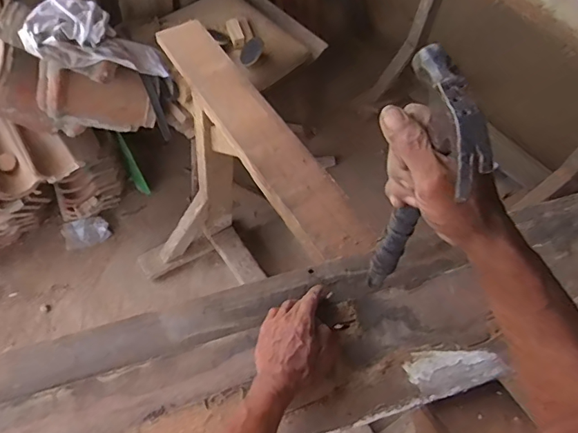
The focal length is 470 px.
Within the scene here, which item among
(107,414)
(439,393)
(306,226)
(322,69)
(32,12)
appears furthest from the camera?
(322,69)

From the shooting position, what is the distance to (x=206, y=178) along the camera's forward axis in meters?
1.309

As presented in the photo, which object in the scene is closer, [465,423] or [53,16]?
[465,423]

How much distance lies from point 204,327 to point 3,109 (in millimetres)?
938

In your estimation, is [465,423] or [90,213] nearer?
[465,423]

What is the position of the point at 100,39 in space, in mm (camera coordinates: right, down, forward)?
(-489, -460, 1198)

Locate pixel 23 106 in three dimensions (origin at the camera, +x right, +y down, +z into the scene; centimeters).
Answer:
(-75.7, -31.5, 130.1)

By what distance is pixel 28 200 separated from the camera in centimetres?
140.9

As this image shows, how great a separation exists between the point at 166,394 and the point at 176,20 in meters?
1.267

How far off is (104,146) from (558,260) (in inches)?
49.98

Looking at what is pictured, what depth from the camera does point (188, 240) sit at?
1492 mm

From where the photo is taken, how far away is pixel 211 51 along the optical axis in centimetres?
106.6

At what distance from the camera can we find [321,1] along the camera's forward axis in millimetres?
1844

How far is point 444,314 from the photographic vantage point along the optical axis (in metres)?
0.739

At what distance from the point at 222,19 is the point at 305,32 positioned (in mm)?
280

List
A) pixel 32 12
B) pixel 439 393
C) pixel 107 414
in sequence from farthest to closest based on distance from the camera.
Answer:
pixel 32 12 > pixel 439 393 > pixel 107 414

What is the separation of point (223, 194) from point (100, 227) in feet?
1.693

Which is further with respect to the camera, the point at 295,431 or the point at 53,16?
the point at 53,16

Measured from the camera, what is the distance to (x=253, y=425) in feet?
1.679

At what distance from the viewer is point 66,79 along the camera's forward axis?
1.208m

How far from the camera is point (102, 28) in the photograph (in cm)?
118.9

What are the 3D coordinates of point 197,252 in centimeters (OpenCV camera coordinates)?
(-31.3, 12.1, 159.4)

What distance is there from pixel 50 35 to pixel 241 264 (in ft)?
2.749
